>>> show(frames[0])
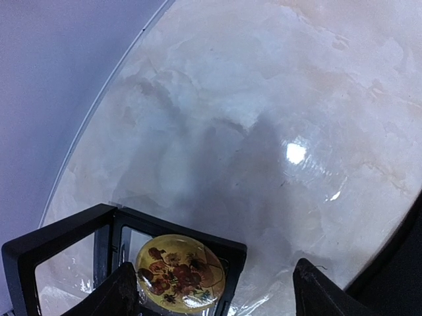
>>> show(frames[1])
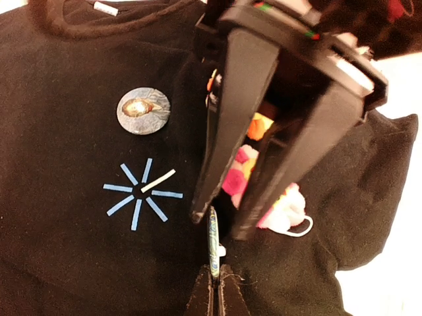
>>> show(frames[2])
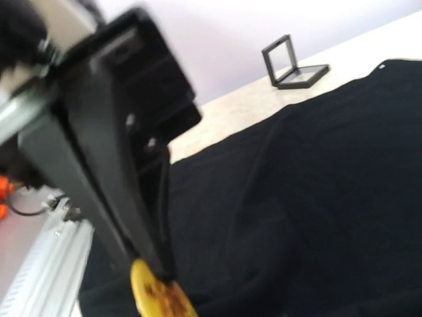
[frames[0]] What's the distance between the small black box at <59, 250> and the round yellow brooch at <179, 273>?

roughly 5.3 centimetres

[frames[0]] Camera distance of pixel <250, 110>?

roughly 10.5 centimetres

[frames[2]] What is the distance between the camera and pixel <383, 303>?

roughly 18.2 centimetres

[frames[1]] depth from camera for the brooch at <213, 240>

roughly 9.5 centimetres

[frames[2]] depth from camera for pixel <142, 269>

roughly 11.3 centimetres

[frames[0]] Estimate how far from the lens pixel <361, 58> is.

roughly 9.1 centimetres

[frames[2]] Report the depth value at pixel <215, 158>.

roughly 44.2 centimetres

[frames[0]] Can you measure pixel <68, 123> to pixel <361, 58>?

roughly 20.9 centimetres

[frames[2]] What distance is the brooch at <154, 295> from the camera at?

roughly 10.6 centimetres

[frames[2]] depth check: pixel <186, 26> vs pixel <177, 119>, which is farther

pixel <186, 26>

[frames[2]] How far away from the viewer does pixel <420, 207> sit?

roughly 22.8 centimetres

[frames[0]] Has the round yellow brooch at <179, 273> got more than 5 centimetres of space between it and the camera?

yes

